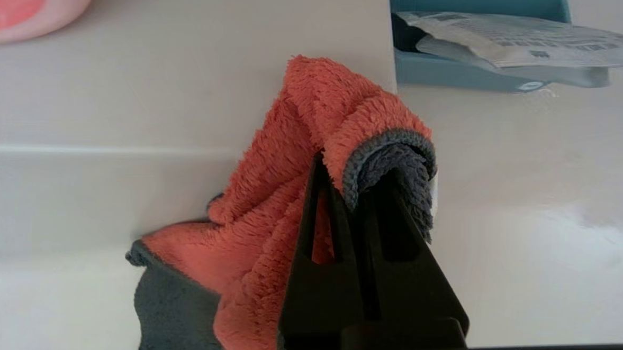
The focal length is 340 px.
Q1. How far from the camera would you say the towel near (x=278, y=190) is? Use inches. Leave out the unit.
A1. 5.0

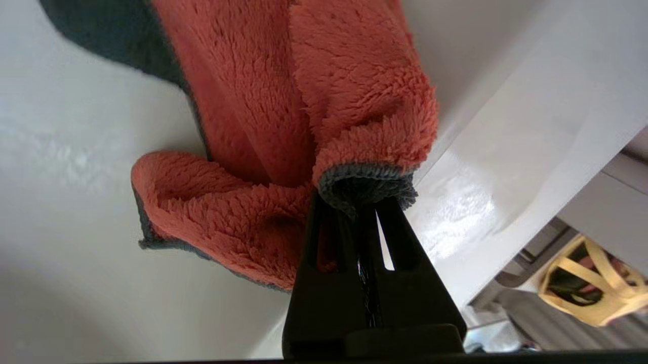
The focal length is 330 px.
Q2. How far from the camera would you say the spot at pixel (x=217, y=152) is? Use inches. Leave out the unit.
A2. 6.3

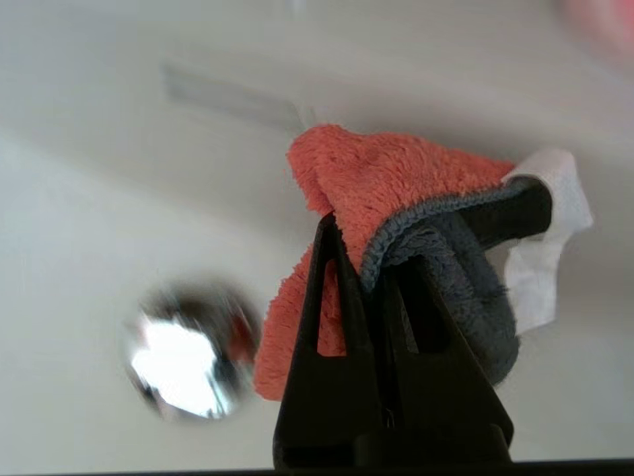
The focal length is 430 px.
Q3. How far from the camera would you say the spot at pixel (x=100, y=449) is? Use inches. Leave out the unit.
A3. 9.3

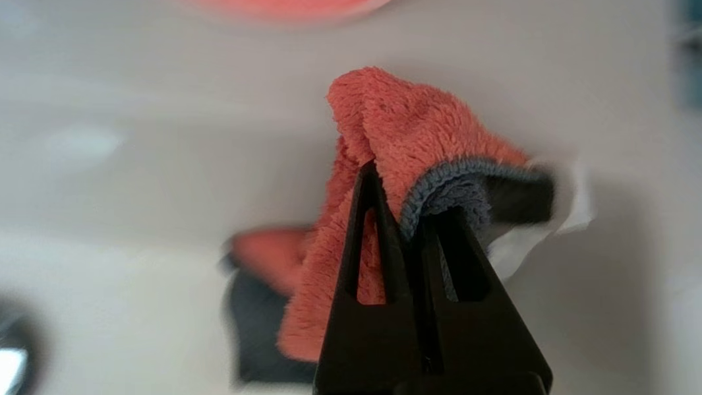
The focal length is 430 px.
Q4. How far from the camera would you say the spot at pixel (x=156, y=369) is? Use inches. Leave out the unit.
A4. 9.6

